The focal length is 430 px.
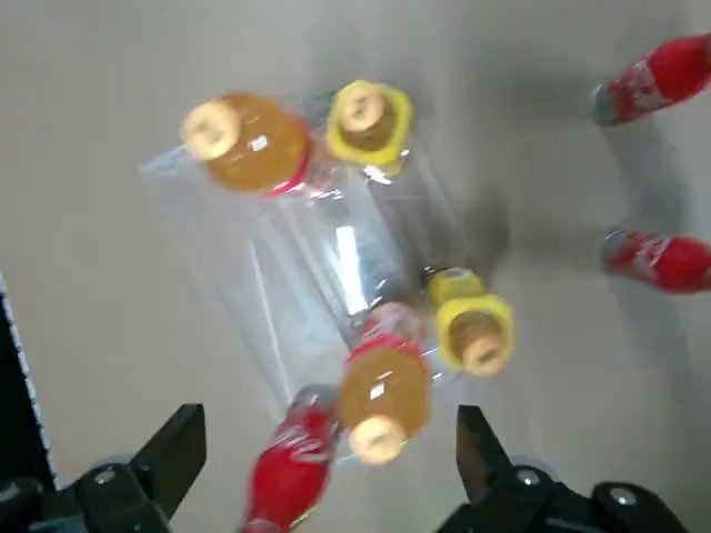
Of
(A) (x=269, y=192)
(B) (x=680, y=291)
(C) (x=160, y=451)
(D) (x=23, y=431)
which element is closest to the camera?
(C) (x=160, y=451)

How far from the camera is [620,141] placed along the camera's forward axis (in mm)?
470

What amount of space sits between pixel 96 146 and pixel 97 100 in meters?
0.06

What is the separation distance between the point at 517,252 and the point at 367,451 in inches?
13.37

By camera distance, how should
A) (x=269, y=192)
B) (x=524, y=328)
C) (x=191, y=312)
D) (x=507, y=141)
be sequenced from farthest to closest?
1. (x=191, y=312)
2. (x=524, y=328)
3. (x=507, y=141)
4. (x=269, y=192)

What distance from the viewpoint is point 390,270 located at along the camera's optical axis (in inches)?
20.73

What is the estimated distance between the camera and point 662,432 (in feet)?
1.69

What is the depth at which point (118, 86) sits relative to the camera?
535 mm

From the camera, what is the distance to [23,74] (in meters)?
0.55

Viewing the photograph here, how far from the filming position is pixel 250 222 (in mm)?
540

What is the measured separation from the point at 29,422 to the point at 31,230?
0.28 metres

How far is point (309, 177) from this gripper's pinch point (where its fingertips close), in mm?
228

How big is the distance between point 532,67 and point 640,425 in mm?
441

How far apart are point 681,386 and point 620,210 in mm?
223

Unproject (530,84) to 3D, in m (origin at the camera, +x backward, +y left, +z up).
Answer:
(-0.473, -0.191, 0.208)

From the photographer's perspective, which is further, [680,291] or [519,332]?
[519,332]

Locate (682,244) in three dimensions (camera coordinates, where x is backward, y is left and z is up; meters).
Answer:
(-0.372, -0.284, 0.024)

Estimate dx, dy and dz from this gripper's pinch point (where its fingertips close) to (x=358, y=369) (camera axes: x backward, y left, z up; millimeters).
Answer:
(-146, -9, -17)

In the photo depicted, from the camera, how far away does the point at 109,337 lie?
0.59 meters

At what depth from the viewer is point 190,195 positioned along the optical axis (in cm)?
54.5

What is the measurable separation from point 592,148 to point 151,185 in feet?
1.74

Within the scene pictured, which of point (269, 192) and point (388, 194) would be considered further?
point (388, 194)

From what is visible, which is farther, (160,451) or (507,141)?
(507,141)

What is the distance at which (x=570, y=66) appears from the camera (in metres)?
0.47

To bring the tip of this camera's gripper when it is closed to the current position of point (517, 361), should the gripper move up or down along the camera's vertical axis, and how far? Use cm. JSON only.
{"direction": "down", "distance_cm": 5.8}

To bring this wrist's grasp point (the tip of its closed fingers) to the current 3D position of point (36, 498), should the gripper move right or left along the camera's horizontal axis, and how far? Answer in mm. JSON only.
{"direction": "left", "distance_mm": 63}

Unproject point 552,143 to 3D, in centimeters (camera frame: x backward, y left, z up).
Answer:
(-47.9, -21.9, 14.4)
